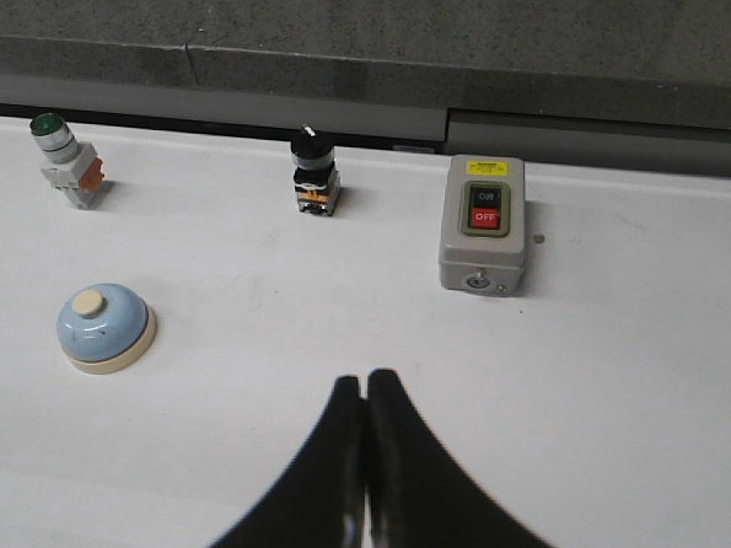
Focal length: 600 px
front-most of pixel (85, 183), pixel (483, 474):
Pixel (483, 474)
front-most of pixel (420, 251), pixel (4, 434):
Pixel (4, 434)
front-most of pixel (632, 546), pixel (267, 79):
Pixel (632, 546)
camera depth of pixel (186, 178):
53.9 cm
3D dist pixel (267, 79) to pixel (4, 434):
32.6 cm
